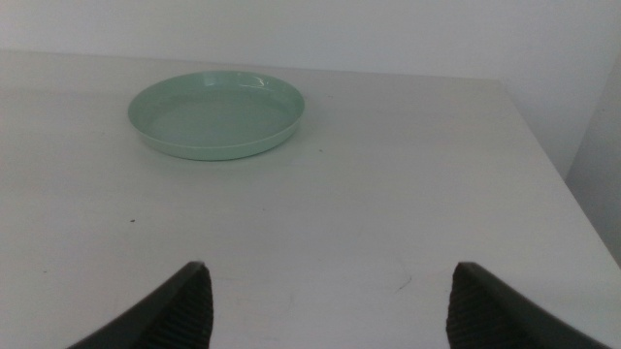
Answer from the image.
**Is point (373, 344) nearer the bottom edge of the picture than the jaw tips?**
yes

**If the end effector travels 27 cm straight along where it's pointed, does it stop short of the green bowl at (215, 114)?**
yes

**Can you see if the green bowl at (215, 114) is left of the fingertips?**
yes

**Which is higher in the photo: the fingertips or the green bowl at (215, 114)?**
the green bowl at (215, 114)

